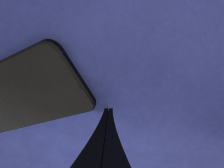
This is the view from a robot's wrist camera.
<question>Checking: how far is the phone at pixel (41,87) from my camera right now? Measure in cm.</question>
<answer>10.8 centimeters</answer>
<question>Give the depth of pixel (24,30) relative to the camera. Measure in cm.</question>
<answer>8.8 centimeters</answer>
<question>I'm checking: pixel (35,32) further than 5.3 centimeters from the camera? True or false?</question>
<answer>True</answer>
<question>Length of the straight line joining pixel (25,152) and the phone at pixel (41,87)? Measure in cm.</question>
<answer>16.9 centimeters</answer>
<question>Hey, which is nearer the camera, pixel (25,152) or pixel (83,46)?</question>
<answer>Pixel (83,46)</answer>
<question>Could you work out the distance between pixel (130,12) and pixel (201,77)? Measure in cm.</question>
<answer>7.7 centimeters</answer>
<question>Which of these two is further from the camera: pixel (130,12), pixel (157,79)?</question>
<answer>Pixel (157,79)</answer>
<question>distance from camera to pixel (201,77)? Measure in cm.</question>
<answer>10.0 centimeters</answer>
